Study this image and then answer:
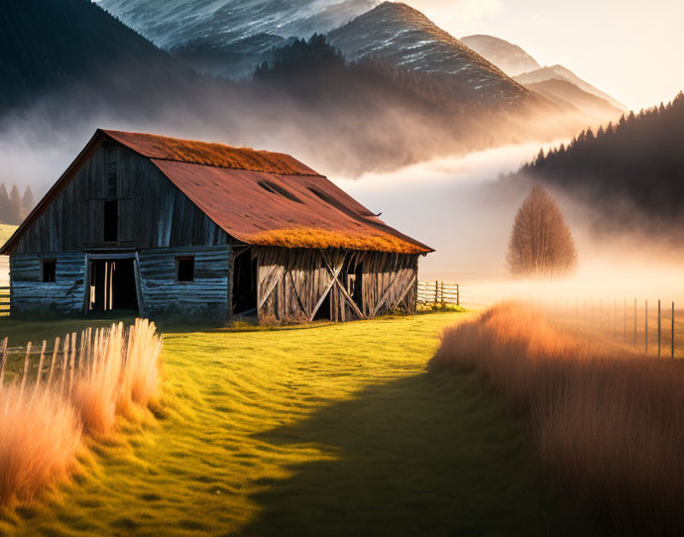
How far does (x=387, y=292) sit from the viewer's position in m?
30.8

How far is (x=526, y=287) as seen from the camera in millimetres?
47056

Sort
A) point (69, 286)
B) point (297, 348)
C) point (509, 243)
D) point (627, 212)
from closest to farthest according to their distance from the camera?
1. point (297, 348)
2. point (69, 286)
3. point (509, 243)
4. point (627, 212)

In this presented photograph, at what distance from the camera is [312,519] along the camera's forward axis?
5665 millimetres

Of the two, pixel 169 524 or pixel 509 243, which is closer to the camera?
pixel 169 524

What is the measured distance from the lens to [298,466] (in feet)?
23.7

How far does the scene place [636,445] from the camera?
18.2ft

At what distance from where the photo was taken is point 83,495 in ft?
19.9

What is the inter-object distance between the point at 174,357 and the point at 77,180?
16835 millimetres

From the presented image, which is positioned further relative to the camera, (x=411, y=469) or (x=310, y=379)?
(x=310, y=379)

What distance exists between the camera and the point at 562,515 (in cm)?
560

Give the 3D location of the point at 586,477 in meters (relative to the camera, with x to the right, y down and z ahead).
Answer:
(2.20, 1.89, 5.69)

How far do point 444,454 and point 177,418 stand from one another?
13.0 feet

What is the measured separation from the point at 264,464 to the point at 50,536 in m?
2.67

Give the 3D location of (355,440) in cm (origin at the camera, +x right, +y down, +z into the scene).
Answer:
(18, 234, 839)

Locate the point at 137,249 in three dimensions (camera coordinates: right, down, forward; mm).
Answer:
(-8832, -833, 26006)

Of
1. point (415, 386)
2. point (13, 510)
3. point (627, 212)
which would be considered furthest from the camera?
point (627, 212)

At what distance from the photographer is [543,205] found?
52.1 meters

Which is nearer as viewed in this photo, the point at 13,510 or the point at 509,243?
the point at 13,510

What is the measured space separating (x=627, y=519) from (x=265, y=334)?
17135mm

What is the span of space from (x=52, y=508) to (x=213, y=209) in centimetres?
1904

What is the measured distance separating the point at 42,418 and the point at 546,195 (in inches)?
2018

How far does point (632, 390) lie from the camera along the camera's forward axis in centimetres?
747
